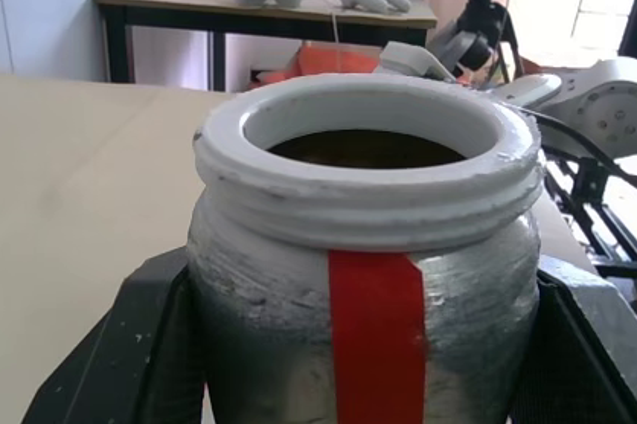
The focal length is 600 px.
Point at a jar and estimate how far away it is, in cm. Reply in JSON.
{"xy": [364, 241], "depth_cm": 6.4}
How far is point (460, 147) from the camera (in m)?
0.083
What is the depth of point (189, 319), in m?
0.081
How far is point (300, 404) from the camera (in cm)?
7.1
